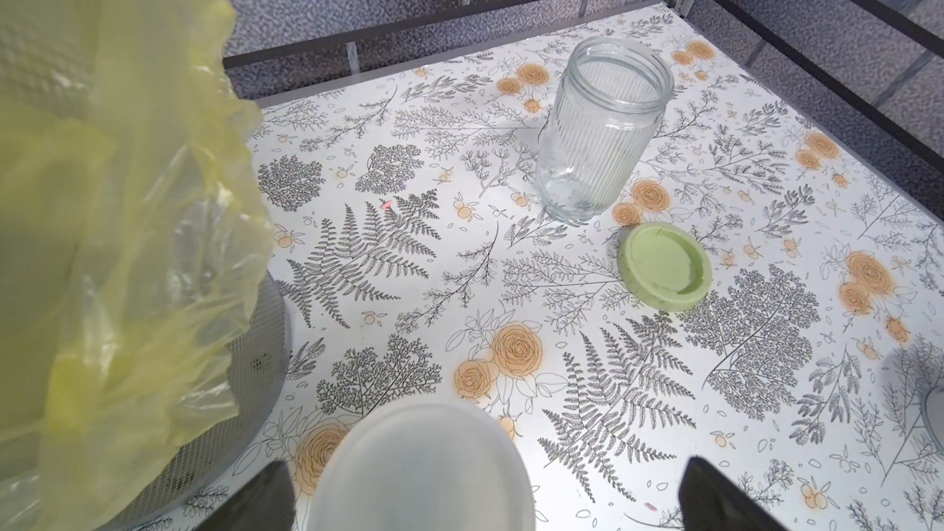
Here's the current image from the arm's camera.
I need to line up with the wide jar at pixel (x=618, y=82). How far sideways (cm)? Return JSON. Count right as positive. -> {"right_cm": 10.3}
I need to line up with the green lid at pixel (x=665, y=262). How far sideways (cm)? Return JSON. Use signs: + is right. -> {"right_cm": 16.7}
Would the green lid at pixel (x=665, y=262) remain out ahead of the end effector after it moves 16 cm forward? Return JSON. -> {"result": true}
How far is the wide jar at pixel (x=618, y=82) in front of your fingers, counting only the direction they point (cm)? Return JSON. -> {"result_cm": 25.6}
